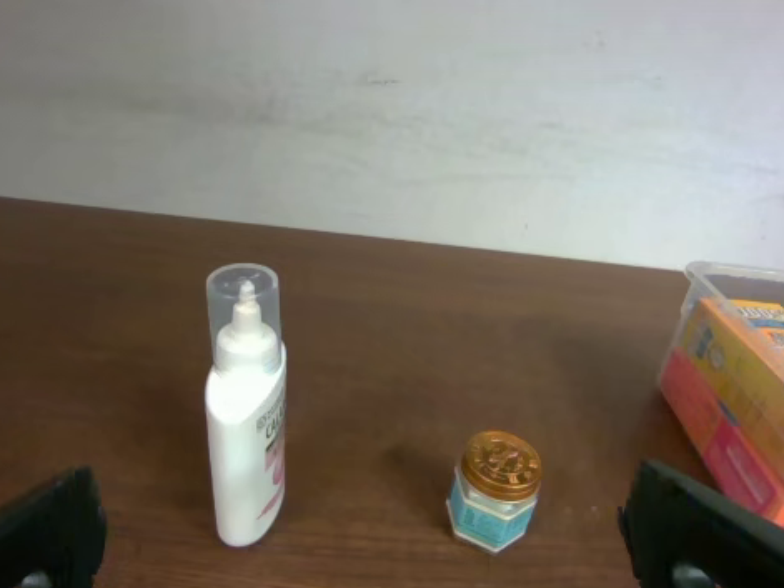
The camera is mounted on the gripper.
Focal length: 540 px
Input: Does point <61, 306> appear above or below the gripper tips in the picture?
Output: above
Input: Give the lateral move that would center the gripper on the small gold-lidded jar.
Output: right: 2.4 inches
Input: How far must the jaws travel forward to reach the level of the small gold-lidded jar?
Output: 4.8 inches
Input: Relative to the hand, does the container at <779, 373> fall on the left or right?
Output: right
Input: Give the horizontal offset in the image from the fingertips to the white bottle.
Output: left: 2.0 inches
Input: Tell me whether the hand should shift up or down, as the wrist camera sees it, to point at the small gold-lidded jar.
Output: down
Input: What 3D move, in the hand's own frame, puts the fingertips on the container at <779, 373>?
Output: right: 8.9 inches, down: 3.7 inches and forward: 7.0 inches
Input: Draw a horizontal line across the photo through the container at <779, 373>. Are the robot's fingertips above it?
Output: no
